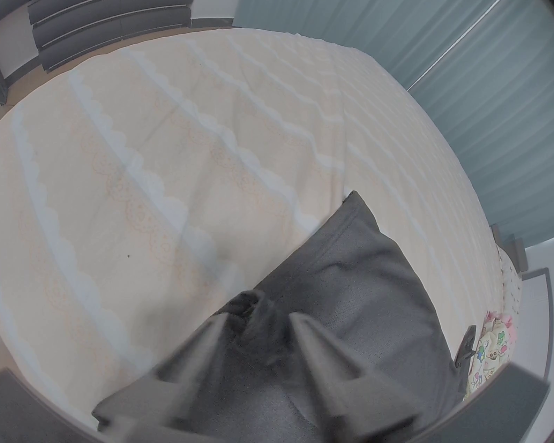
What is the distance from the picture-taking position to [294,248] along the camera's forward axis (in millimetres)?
139

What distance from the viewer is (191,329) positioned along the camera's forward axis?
0.092 m

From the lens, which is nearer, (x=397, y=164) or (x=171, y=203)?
(x=171, y=203)

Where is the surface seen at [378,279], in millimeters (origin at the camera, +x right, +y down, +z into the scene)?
(94, 52, 152)

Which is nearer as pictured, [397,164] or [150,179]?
[150,179]

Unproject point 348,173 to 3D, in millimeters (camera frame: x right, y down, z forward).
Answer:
(82, -54, 199)

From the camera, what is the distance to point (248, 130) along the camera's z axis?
0.539 ft

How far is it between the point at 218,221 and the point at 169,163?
6.0 cm

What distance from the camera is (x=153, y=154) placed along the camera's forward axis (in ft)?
0.385

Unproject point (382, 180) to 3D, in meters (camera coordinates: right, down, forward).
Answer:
(0.145, -0.055, 0.229)

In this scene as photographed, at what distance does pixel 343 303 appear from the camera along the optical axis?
0.434ft

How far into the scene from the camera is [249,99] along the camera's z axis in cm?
18.4

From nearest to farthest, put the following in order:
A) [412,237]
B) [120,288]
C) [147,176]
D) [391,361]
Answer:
[120,288] < [147,176] < [391,361] < [412,237]

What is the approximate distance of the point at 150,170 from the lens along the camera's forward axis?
0.369 ft

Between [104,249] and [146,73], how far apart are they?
0.642ft

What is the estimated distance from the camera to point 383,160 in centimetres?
25.3

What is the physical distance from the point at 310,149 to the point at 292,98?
0.305 feet

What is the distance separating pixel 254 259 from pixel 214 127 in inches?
4.82

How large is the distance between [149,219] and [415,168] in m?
0.428

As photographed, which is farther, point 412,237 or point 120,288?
point 412,237

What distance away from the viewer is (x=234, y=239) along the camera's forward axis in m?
0.122

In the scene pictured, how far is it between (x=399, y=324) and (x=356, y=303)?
0.240 ft

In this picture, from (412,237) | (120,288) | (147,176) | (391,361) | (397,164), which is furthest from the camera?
(397,164)
